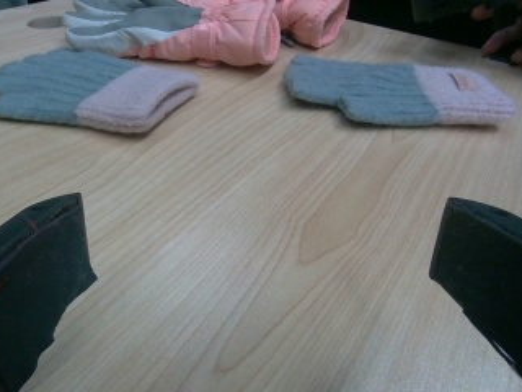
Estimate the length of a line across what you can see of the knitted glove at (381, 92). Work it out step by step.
Real span ≈ 15.8 cm
Edge pixels: (287, 85), (513, 104)
Apparent span = √((513 - 287)² + (104 - 85)²) = 227 px
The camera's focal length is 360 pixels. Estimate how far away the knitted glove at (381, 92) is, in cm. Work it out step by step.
Depth = focal length × real span / apparent span = 360 × 15.8 / 227 = 25.1 cm
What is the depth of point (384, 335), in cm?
13.3
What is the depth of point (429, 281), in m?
0.151
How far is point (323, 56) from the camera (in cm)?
34.6
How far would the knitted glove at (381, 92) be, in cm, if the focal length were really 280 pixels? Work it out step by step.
Depth = focal length × real span / apparent span = 280 × 15.8 / 227 = 19.5 cm
